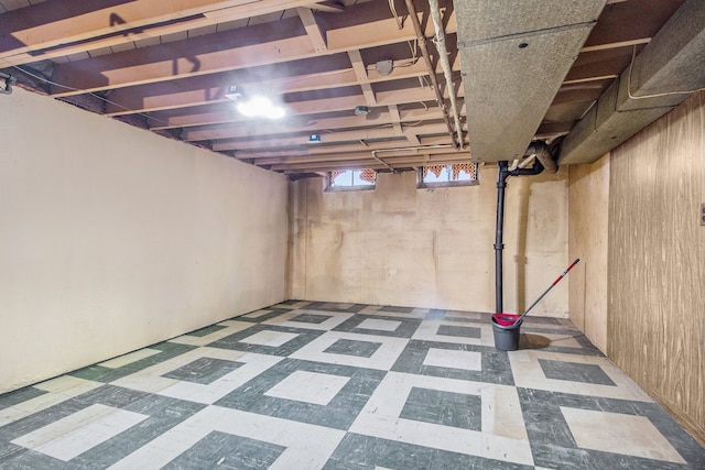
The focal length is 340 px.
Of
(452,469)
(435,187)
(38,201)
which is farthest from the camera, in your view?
(435,187)

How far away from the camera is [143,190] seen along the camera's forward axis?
11.9ft

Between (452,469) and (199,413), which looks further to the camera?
(199,413)

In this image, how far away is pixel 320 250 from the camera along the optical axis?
636 centimetres

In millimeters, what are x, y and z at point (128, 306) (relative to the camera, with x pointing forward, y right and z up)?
(3504, -2326, -743)

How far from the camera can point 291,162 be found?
5.26m

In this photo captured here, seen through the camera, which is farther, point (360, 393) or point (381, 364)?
point (381, 364)

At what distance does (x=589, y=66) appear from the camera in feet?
7.60

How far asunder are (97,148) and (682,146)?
4706 mm

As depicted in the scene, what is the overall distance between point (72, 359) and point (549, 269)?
19.3 feet

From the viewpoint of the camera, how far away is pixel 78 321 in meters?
3.07

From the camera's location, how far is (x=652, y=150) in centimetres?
260

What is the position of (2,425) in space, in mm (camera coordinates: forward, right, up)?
(2156, -2233, -1217)

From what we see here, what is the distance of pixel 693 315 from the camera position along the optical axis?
211 cm

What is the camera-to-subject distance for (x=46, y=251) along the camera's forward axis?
9.29 ft

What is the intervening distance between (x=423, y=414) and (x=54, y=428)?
7.78ft

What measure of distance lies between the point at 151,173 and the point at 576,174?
17.6 ft

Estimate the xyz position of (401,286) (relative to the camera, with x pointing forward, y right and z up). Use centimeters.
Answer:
(589, 86, -90)

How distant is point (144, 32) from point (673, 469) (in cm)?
381

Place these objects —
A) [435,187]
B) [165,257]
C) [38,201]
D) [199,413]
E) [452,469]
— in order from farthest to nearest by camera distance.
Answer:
1. [435,187]
2. [165,257]
3. [38,201]
4. [199,413]
5. [452,469]

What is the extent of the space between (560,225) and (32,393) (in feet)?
20.5

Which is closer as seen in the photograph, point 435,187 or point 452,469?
point 452,469

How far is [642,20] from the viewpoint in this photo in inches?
72.9
